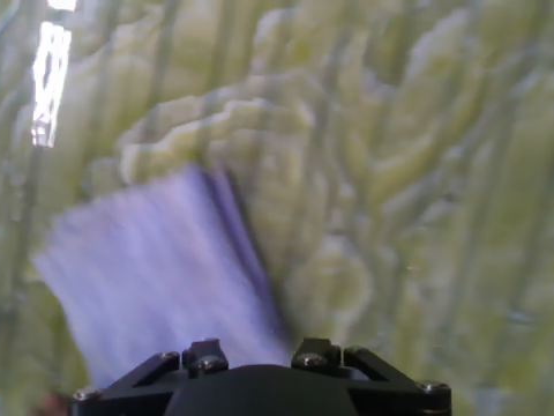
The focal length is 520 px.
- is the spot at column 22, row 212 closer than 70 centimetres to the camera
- Yes
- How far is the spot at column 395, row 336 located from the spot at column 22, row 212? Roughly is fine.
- My estimate is 29 centimetres.
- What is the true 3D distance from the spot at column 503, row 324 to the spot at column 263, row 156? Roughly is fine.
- Estimated: 21 centimetres.
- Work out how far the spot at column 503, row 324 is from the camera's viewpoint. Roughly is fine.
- It's 37 centimetres away.
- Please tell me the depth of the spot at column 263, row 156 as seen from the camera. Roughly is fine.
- Looks like 37 centimetres.
